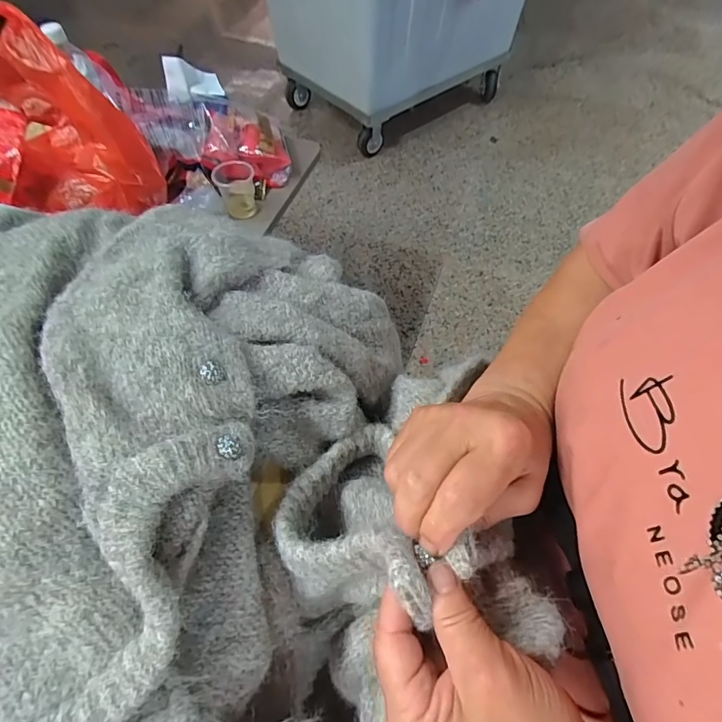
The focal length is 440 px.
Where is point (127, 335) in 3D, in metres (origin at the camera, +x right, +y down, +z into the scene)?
(-0.151, -0.017, 0.287)

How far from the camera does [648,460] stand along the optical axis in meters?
0.190

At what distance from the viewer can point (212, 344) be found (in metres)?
0.291

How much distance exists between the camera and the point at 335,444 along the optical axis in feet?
1.103

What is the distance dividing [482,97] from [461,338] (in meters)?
1.324

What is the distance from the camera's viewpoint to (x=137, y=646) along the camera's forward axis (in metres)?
0.239

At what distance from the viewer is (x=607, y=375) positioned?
0.725 ft

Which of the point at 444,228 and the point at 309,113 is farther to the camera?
the point at 309,113

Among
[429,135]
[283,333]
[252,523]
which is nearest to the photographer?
[252,523]

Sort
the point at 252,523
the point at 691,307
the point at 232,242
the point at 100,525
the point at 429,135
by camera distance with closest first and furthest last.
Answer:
the point at 691,307, the point at 100,525, the point at 252,523, the point at 232,242, the point at 429,135

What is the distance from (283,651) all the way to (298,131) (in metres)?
1.931

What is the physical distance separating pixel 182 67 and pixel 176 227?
24.11 inches

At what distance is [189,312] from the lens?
0.300 m

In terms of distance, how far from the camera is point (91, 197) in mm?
619

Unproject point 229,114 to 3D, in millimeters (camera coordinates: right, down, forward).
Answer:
(-237, -444, 797)

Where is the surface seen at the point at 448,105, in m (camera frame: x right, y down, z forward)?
(0.369, -1.074, 1.849)

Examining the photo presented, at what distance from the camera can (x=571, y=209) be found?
5.136ft

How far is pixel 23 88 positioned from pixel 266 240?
539 mm

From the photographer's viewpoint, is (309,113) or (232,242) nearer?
(232,242)

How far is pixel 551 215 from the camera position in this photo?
5.081 feet

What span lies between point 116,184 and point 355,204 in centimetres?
105.2

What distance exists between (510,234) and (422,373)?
65.1 centimetres

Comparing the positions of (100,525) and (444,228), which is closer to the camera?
(100,525)
